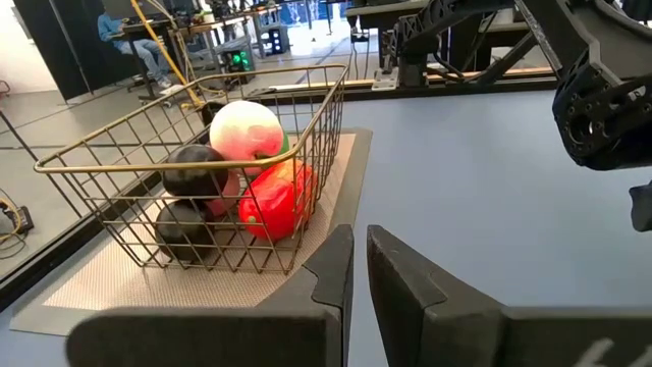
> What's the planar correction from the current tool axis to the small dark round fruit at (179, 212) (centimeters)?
left: 15.5, down: 7.6
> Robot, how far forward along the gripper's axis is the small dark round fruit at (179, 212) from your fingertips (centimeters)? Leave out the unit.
19.4
